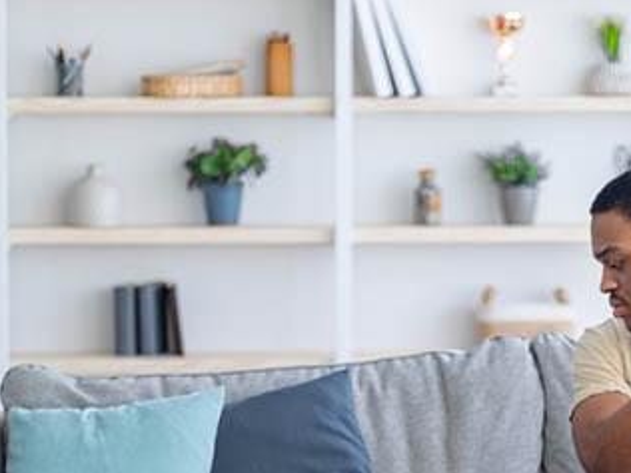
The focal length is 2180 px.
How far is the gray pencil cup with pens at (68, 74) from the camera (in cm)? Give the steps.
Edges: (63, 46), (63, 97)
Actual size ≈ 14.7 cm
Size in the image = 97 − 46 = 51 px
Depth = focal length × actual size ÷ size in the image = 2180 × 14.7 ÷ 51 = 628.4 cm
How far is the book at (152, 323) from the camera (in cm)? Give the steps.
Edges: (149, 282), (151, 356)
Actual size ≈ 21.3 cm
Size in the image = √((151 − 149)² + (356 − 282)²) = 74 px
Depth = focal length × actual size ÷ size in the image = 2180 × 21.3 ÷ 74 = 627.5 cm
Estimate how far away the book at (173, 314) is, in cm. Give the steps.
Edges: (169, 282), (175, 356)
Actual size ≈ 21.4 cm
Size in the image = √((175 − 169)² + (356 − 282)²) = 74 px
Depth = focal length × actual size ÷ size in the image = 2180 × 21.4 ÷ 74 = 630.4 cm
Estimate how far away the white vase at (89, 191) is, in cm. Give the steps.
Edges: (92, 163), (92, 227)
Actual size ≈ 18.4 cm
Size in the image = 227 − 163 = 64 px
Depth = focal length × actual size ÷ size in the image = 2180 × 18.4 ÷ 64 = 626.8 cm
